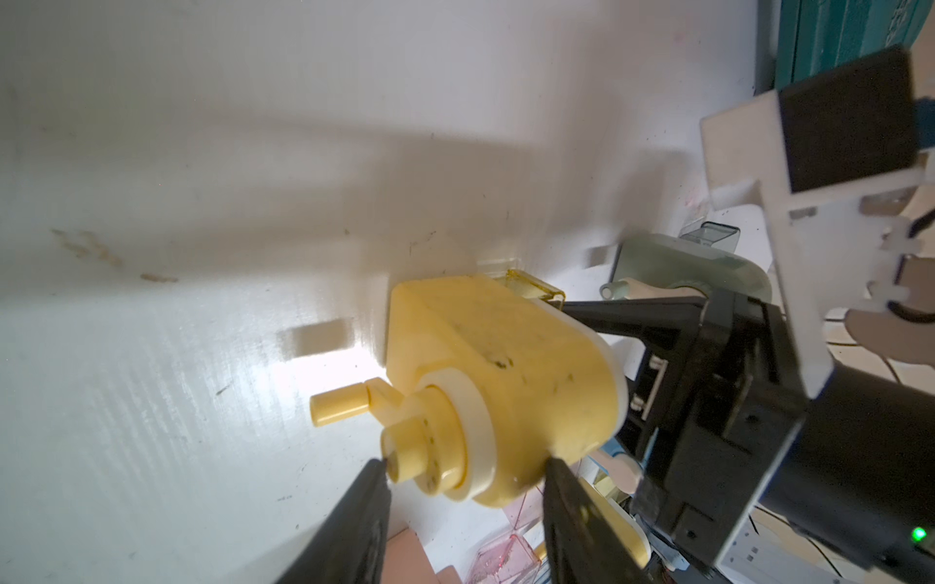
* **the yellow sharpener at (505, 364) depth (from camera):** 0.10 m
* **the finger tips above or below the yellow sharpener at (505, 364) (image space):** below
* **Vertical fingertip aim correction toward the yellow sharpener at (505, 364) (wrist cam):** up
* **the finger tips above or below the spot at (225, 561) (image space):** above
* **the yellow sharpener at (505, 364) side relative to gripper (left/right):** right
